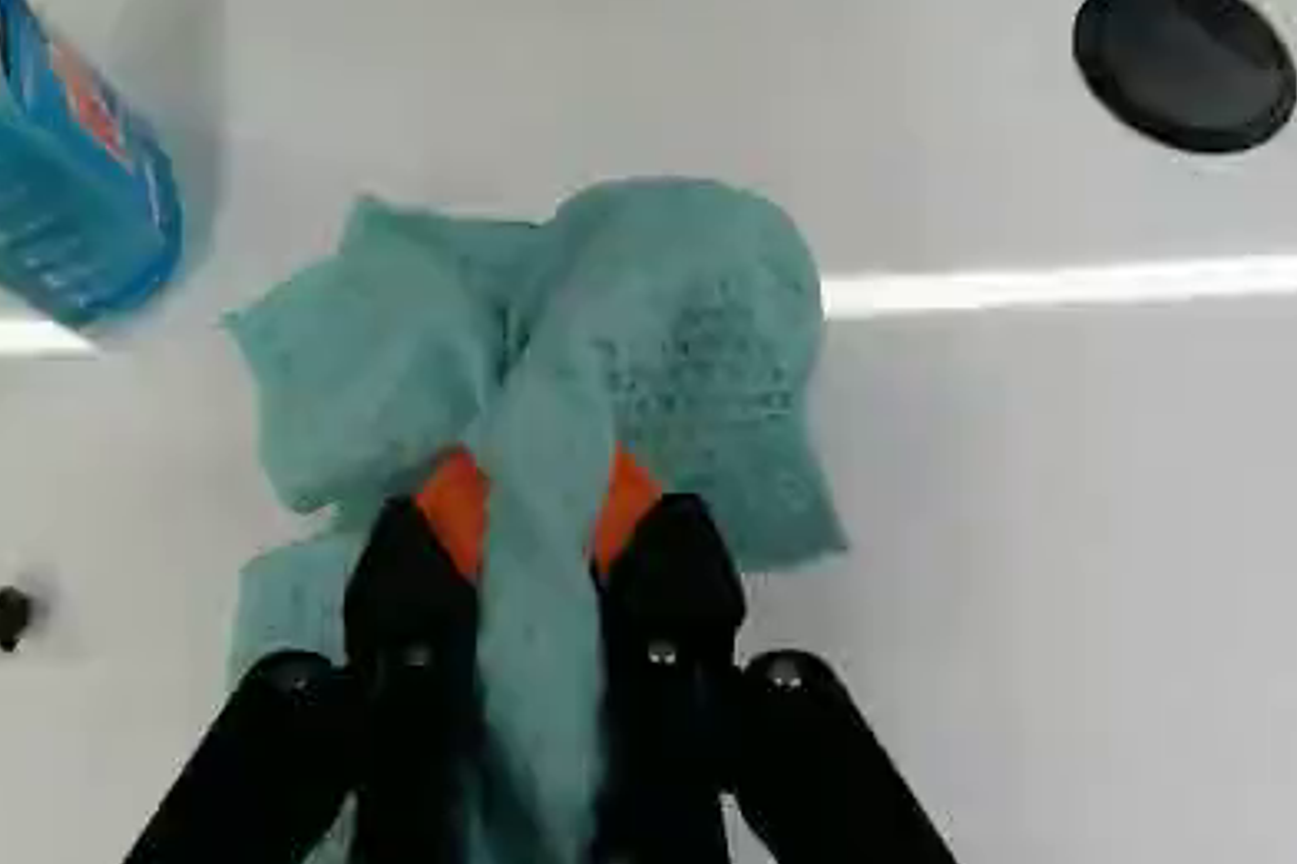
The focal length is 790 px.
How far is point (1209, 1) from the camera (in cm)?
33.1
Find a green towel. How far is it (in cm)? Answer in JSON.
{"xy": [646, 322], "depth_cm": 15.6}
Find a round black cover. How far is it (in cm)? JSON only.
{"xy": [1176, 51], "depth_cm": 32.3}
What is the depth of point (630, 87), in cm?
32.5
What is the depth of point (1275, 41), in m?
0.325
